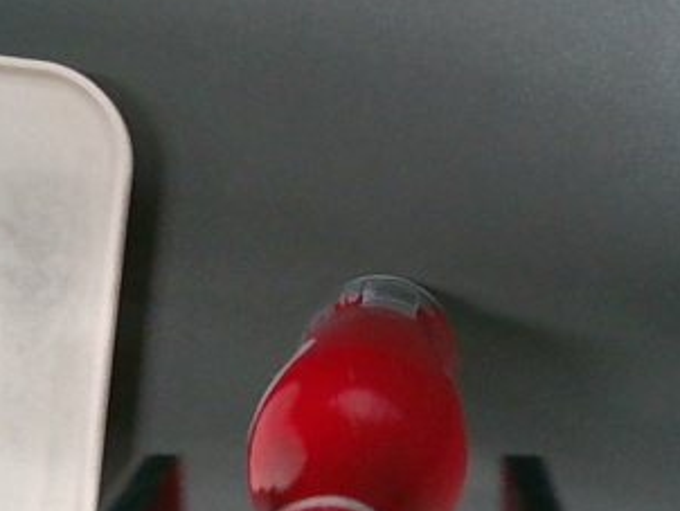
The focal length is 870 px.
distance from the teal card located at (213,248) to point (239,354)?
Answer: not visible
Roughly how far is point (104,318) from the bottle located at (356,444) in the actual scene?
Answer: roughly 16.8 cm
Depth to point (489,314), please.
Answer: roughly 30.8 cm
